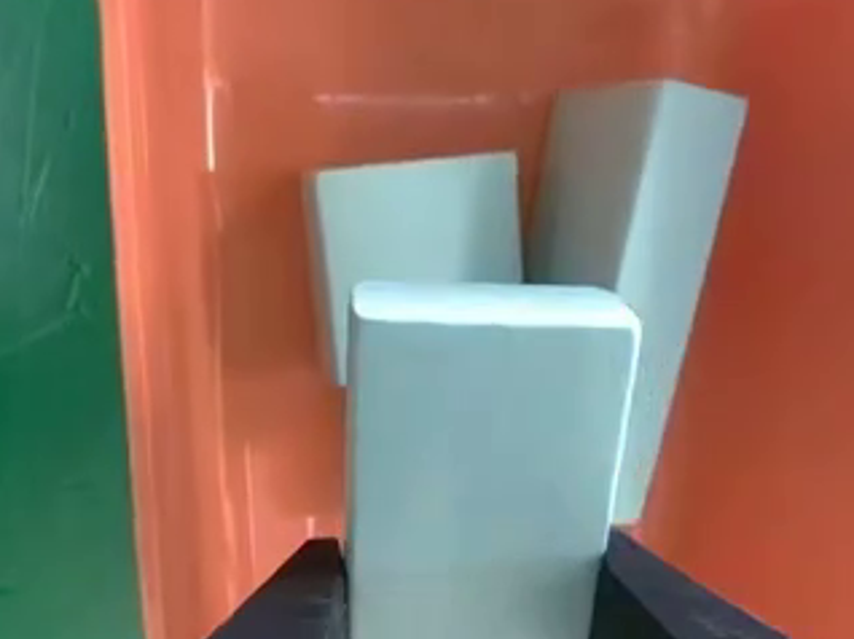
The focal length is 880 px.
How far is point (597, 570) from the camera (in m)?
0.097
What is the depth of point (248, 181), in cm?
13.6
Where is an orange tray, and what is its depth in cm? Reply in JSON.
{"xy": [294, 65], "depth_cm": 13.3}
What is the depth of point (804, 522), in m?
0.143
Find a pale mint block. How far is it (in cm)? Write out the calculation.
Pixel: (492, 363)
Edges: (347, 534), (605, 540)
Size in the image = sqrt((605 - 347)**2 + (540 - 534)**2) = 258 px
Actual size ~ 2.8 cm
Distance from the camera = focal length * actual size / size in the image = 880 * 2.8 / 258 = 9.6 cm
